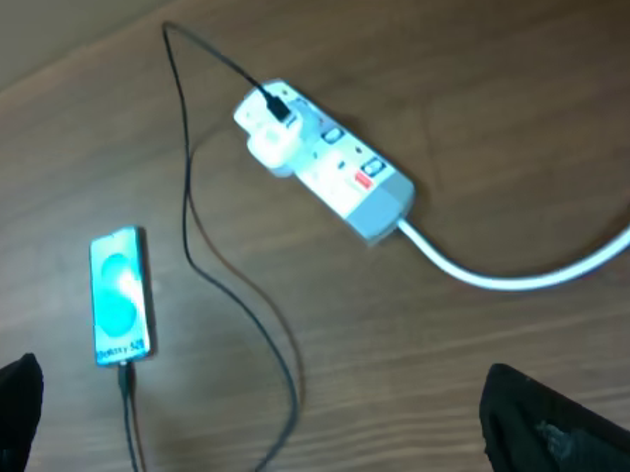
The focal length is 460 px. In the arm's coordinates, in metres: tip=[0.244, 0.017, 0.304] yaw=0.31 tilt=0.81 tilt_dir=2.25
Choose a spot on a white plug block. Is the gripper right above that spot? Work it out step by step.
White plug block: at (309, 148)
Spot straight below the gripper: (398, 373)
Gap right in the image ≈ -0.063 m
Gap up in the image ≈ 0.201 m
Image right, in the arm's axes = (cos(yaw), sin(yaw)) = (cos(0.31), sin(0.31)) = (0.952, 0.305)
Image up, in the arm's axes = (-sin(yaw), cos(yaw)) = (-0.305, 0.952)
Move = gap right · image right + gap up · image up = -0.063 · (0.952, 0.305) + 0.201 · (-0.305, 0.952) = (-0.121, 0.172) m
Target = tip + move = (0.244, 0.017) + (-0.121, 0.172) = (0.123, 0.189) m
Distance to move = √((-0.121)² + 0.172²) = 0.210 m
Lined up (within 0.02 m)? 0.210 ≥ 0.02, so no
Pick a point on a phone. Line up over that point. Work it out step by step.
Phone: at (120, 288)
Spot straight below the gripper: (398, 373)
Gap right in the image ≈ -0.287 m
Gap up in the image ≈ 0.085 m
Image right, in the arm's axes = (cos(yaw), sin(yaw)) = (cos(0.31), sin(0.31)) = (0.952, 0.305)
Image up, in the arm's axes = (-sin(yaw), cos(yaw)) = (-0.305, 0.952)
Move = gap right · image right + gap up · image up = -0.287 · (0.952, 0.305) + 0.085 · (-0.305, 0.952) = (-0.299, -0.007) m
Target = tip + move = (0.244, 0.017) + (-0.299, -0.007) = (-0.055, 0.010) m
Distance to move = √((-0.299)² + (-0.007)²) = 0.299 m
Lined up already (within 0.02 m)? 0.299 ≥ 0.02, so no
